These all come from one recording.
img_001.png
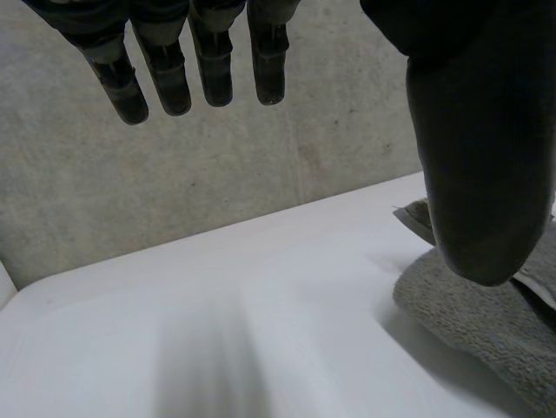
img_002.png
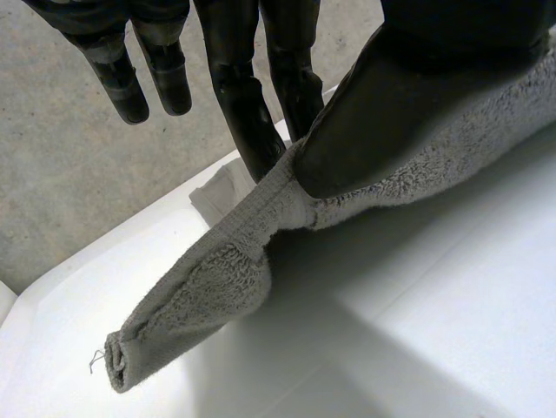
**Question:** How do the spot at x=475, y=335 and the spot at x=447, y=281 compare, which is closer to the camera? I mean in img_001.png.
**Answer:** The spot at x=475, y=335 is in front.

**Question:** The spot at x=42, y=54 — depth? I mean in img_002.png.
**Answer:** That's 52.1 centimeters.

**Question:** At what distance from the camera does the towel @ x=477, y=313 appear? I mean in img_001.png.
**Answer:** About 25.1 centimeters from the camera.

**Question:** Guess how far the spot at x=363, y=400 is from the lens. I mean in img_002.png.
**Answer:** Roughly 12.9 centimeters.

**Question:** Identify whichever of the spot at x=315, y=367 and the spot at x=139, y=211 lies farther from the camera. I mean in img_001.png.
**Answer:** The spot at x=139, y=211, by depth.

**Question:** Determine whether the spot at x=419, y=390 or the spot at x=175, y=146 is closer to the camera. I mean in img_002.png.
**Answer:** Pretty sure it's the spot at x=419, y=390.

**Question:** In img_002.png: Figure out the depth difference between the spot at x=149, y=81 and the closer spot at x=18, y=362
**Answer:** Roughly 27.1 centimeters farther from the camera.

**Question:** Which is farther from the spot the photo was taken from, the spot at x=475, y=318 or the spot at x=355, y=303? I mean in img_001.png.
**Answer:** The spot at x=355, y=303 is more distant.

